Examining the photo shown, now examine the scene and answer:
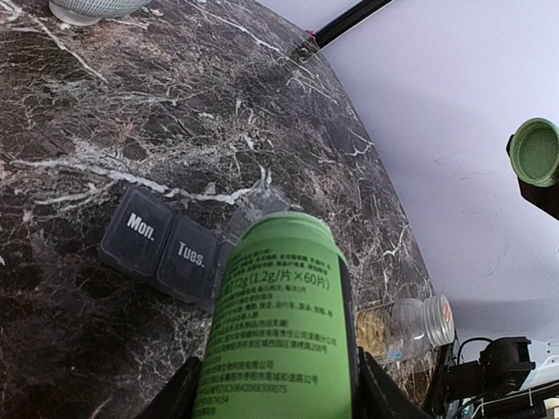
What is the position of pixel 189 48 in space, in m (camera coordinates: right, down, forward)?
(-0.078, -0.154, 0.248)

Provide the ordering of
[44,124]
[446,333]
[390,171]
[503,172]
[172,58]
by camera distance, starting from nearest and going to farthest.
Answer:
1. [44,124]
2. [446,333]
3. [172,58]
4. [503,172]
5. [390,171]

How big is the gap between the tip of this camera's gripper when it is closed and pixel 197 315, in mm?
79

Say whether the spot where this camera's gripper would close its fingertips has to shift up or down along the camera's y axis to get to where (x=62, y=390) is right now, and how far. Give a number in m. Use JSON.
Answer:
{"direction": "down", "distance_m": 0.022}

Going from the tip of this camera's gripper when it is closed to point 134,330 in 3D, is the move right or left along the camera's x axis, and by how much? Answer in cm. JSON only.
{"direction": "left", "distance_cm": 6.9}

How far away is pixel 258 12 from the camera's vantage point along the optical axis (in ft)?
1.402

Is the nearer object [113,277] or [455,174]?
[113,277]

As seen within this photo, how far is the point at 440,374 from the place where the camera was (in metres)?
0.378

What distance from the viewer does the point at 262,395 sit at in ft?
0.192

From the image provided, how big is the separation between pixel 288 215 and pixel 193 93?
0.167 m

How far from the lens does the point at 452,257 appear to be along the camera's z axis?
1.834 ft

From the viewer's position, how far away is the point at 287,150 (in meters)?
0.301

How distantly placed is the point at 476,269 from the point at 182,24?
67.2 cm

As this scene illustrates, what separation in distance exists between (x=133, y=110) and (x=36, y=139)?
7.1 cm

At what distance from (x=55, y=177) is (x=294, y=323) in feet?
0.442

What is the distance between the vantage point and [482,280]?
0.522m

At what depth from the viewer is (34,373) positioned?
8.4cm

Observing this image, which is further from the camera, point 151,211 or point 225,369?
point 151,211

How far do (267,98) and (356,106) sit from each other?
404 mm

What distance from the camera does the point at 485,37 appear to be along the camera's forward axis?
1.466ft

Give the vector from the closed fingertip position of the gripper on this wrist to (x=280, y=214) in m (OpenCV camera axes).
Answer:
(0.001, -0.053, 0.025)

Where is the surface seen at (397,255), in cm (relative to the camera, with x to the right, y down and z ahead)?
(19.2, 6.7, 42.6)

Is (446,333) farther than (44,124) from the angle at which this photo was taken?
Yes

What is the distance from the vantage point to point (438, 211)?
0.571 metres

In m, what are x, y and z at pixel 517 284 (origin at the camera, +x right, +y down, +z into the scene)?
(0.519, 0.155, 0.473)

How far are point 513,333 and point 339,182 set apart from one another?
55.9 centimetres

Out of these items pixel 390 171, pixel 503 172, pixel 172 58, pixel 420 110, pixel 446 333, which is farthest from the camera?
pixel 390 171
